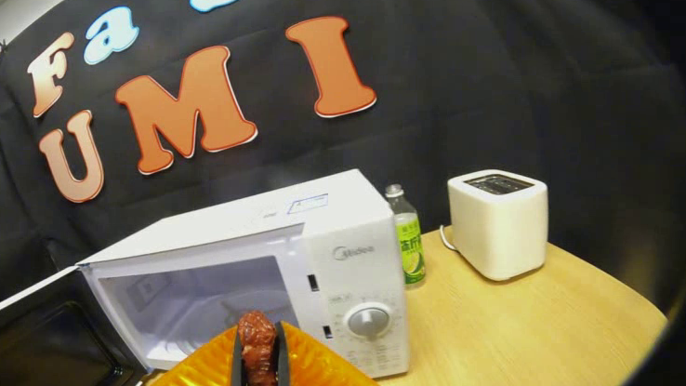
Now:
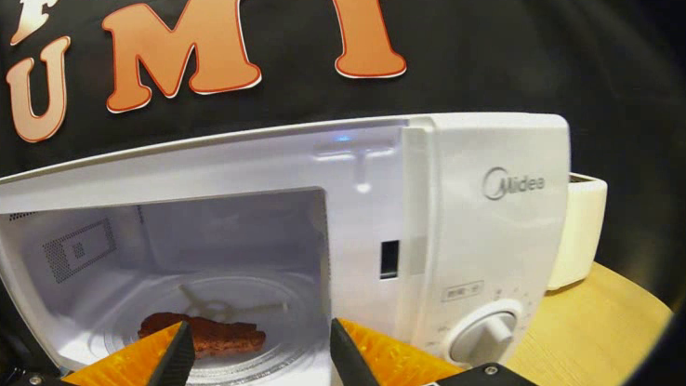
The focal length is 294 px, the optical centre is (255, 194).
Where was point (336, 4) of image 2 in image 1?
[306, 50]
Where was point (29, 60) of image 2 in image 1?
[57, 132]
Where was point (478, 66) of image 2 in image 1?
[442, 80]
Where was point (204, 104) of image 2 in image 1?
[217, 159]
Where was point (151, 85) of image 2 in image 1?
[171, 148]
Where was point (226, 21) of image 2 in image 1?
[219, 85]
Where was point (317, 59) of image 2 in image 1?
[299, 105]
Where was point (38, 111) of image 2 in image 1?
[78, 176]
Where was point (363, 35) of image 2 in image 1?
[334, 76]
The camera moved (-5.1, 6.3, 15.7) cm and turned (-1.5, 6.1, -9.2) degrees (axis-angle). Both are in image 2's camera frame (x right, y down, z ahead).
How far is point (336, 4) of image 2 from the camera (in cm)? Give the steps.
Match in image 1: (306, 50)
Lens distortion: too large to triangulate
Depth ≈ 47.5 cm
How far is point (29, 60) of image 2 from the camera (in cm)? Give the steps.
Match in image 1: (57, 132)
Lens distortion: too large to triangulate
Depth ≈ 53.0 cm
